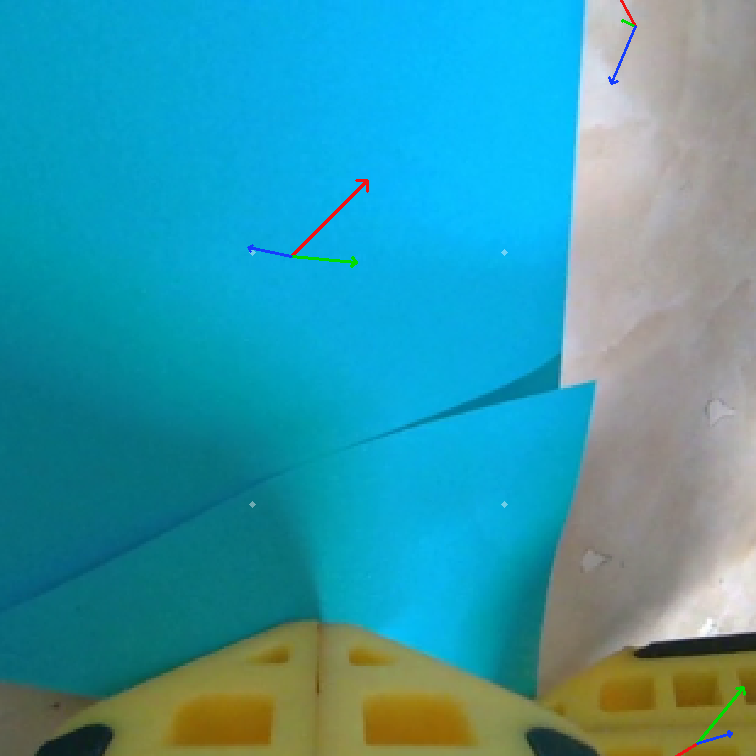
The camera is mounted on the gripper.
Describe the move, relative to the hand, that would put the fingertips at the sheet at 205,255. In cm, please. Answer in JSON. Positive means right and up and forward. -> {"right_cm": -1.2, "up_cm": 5.6, "forward_cm": -0.1}
